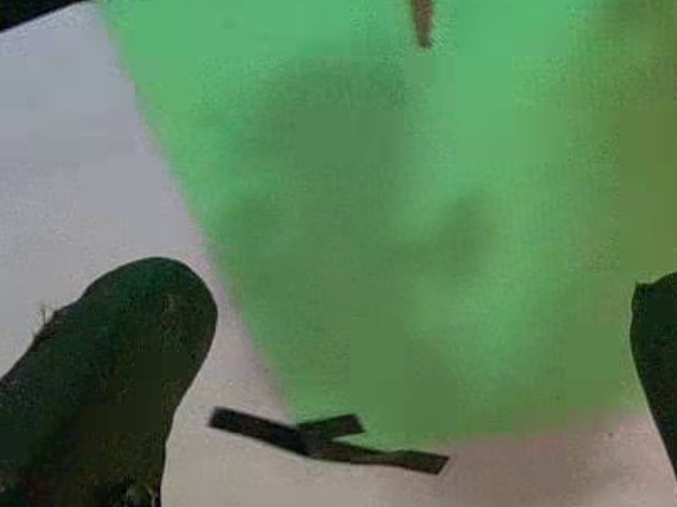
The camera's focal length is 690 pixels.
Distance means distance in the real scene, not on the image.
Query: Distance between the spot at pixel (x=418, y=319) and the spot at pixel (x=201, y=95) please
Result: 129 mm.
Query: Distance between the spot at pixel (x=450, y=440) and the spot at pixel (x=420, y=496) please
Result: 43 mm.
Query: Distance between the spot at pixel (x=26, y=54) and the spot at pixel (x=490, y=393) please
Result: 235 mm.
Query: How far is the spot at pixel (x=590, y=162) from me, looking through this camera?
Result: 253 mm.
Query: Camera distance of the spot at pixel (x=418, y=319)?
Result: 291 mm.
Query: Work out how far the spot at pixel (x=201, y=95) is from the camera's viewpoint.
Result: 233 mm.
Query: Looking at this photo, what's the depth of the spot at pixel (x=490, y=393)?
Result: 318 mm.
